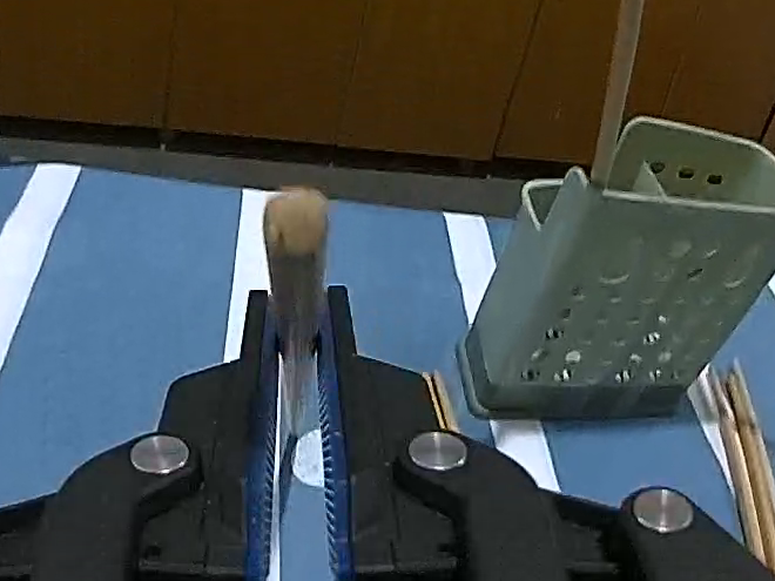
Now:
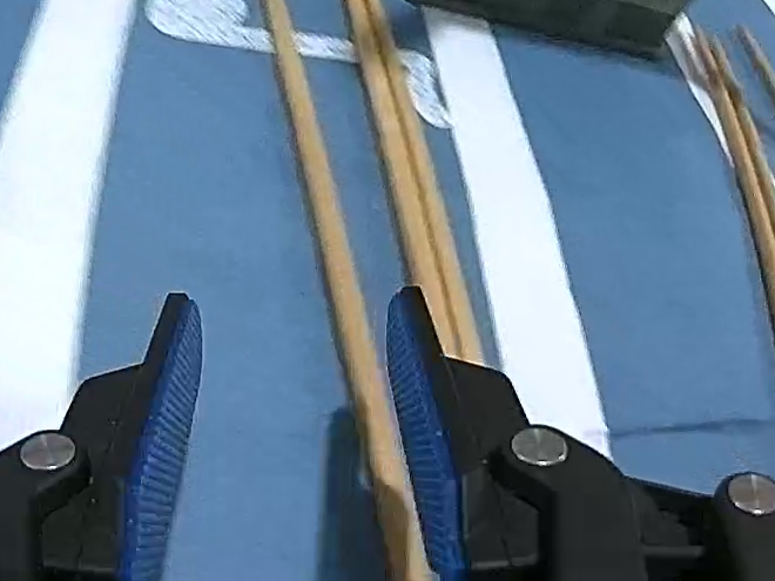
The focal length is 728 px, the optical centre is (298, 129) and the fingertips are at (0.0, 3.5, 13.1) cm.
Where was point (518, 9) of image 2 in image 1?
[564, 408]
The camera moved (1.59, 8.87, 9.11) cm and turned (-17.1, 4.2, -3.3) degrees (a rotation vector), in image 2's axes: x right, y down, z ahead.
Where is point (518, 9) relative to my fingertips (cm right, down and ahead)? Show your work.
In image 1: (564, 408)
Lens distortion: too large to triangulate
Depth by eye ~ 27.1 cm
Right of the camera ~ 8.5 cm
Down from the camera ~ -4.6 cm
Offset = (right, down, depth) - fingertips = (8.5, -4.6, 27.1) - (0.0, 3.5, 13.1) = (8.5, -8.1, 14.0) cm
If I closed now, would that point be between the fingertips? no
